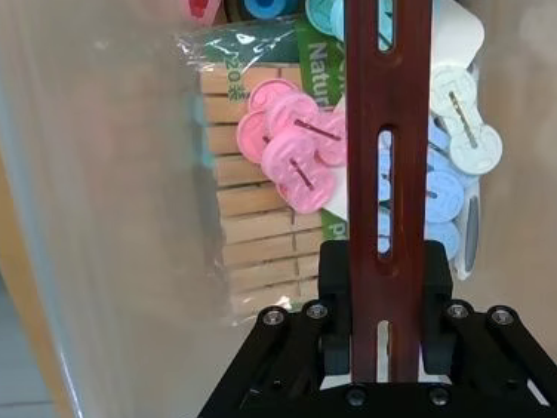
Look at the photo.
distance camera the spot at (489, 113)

0.306 m

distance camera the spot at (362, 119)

0.144 m

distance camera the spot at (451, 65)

0.266 m

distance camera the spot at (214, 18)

0.266 m

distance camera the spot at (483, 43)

0.290 m

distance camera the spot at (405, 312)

0.157 m

